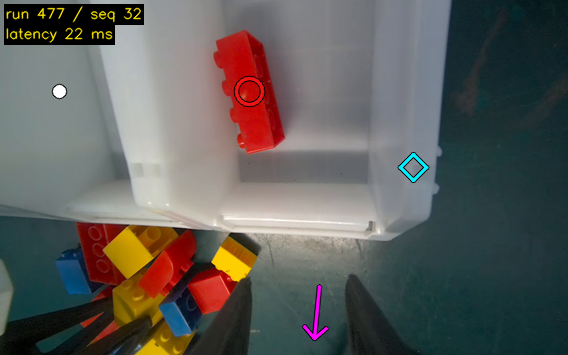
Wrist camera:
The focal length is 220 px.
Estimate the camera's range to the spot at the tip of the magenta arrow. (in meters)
0.212 meters
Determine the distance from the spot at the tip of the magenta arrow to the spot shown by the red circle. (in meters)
0.214 meters
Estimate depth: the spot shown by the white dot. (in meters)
0.161 meters
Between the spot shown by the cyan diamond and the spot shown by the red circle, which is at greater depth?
the spot shown by the red circle
